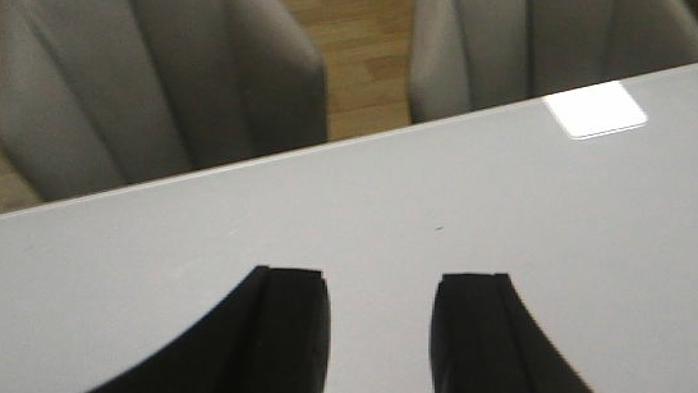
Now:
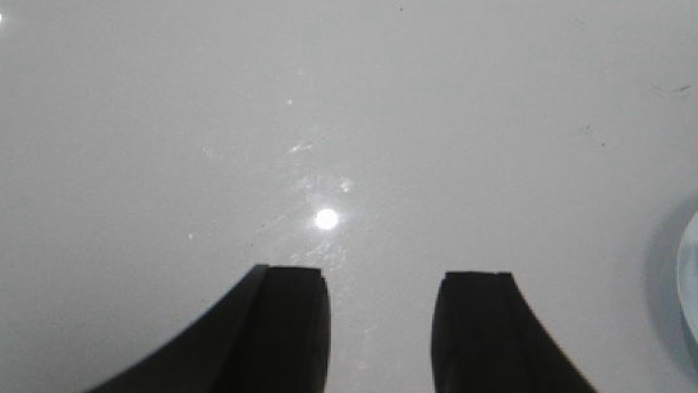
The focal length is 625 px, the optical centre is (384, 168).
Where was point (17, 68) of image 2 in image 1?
out of view
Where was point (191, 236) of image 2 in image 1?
out of view
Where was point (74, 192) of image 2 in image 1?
out of view
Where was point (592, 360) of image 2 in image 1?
out of view
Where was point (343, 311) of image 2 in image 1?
out of view
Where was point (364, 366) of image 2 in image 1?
out of view
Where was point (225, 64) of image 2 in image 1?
hidden
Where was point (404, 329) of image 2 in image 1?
out of view
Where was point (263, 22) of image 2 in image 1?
hidden
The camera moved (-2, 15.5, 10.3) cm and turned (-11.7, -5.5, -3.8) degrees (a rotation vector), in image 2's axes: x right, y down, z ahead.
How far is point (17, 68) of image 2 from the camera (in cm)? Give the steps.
Same point in image 1: out of view, so can't triangulate
Estimated depth: about 59.5 cm
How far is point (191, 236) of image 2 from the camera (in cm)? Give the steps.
Same point in image 1: out of view, so can't triangulate
Estimated depth: about 48.7 cm
